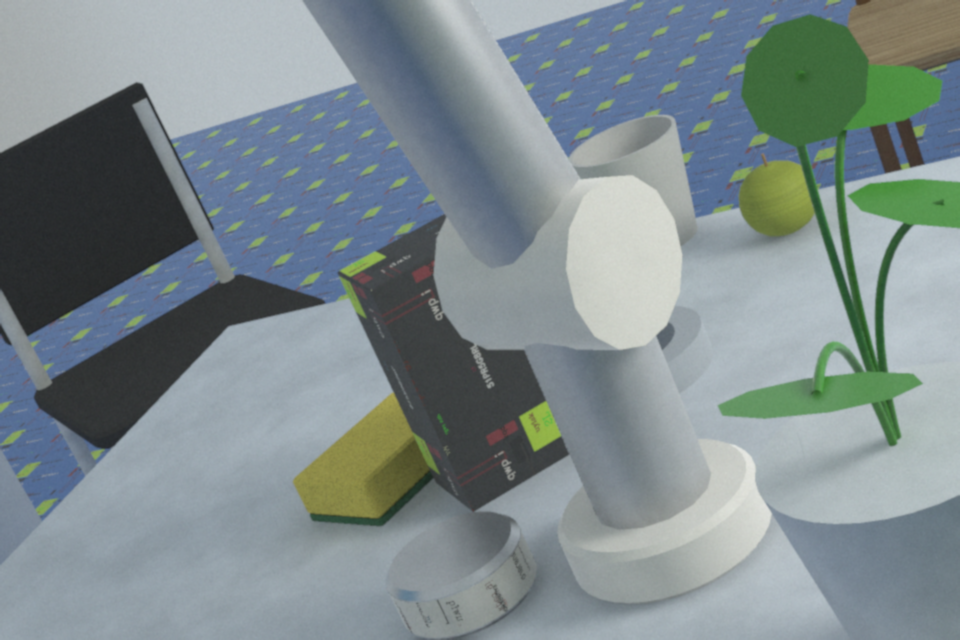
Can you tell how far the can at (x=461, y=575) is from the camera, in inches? Around 37.8 in.
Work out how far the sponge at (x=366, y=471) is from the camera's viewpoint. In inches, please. Around 44.8 in.
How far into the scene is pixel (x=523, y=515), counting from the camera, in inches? Around 42.2 in.
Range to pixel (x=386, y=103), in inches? Around 32.6 in.
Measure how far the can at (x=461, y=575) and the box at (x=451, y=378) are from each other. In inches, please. Around 6.2 in.
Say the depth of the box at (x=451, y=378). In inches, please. Around 42.4 in.
